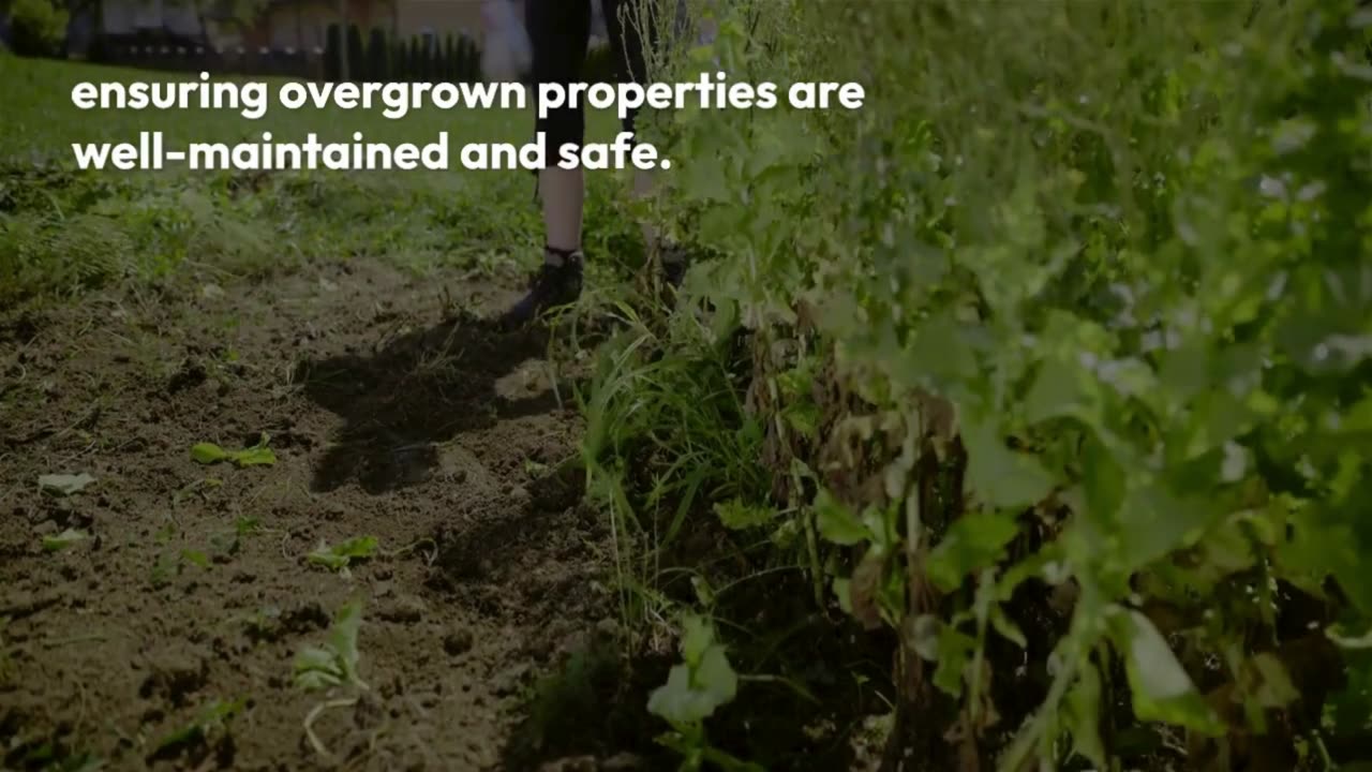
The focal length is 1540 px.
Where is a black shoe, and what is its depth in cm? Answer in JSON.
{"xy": [548, 290], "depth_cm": 257.3}
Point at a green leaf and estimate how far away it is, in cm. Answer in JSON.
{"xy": [1158, 676], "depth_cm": 106.5}
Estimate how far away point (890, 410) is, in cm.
130.0
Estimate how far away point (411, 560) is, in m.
1.771
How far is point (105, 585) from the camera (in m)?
1.651
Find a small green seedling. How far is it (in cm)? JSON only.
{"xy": [696, 679], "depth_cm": 131.4}
